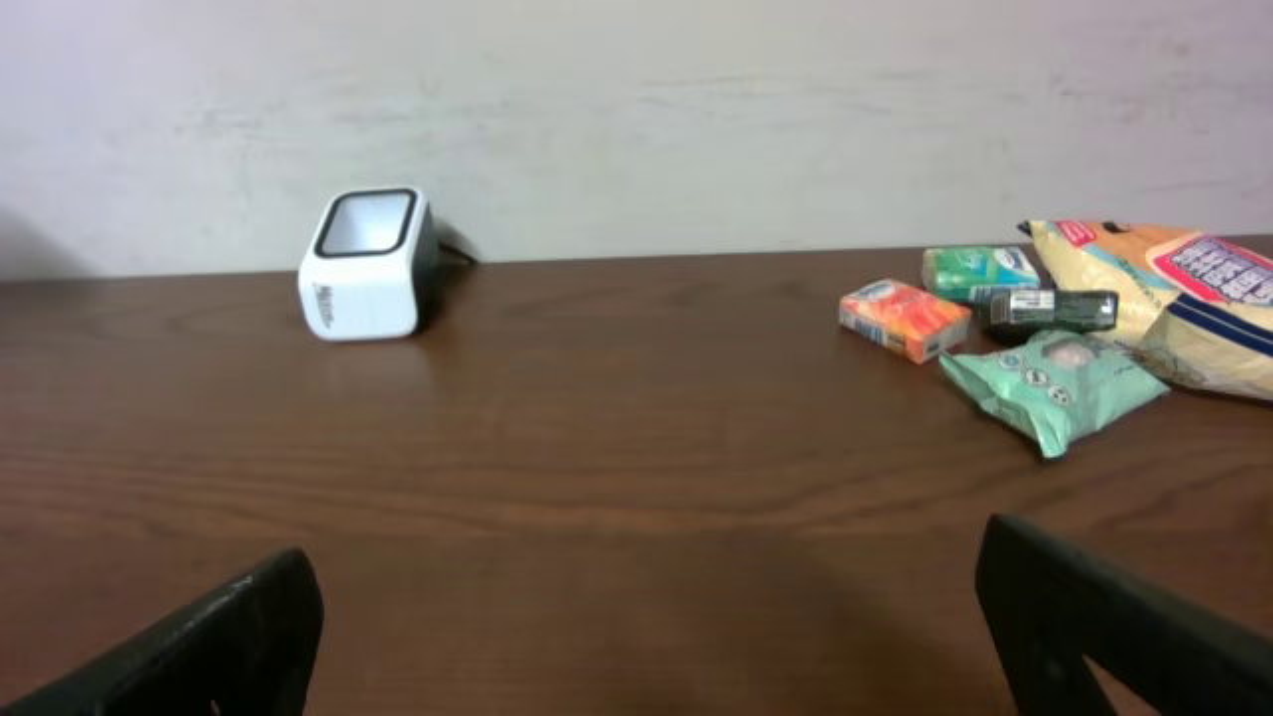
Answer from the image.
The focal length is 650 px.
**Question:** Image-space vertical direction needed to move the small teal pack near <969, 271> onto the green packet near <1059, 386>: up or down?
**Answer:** Down.

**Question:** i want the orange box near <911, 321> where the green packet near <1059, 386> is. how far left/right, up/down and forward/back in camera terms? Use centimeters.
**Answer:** Right by 5.0 cm / down by 4.0 cm / back by 7.3 cm.

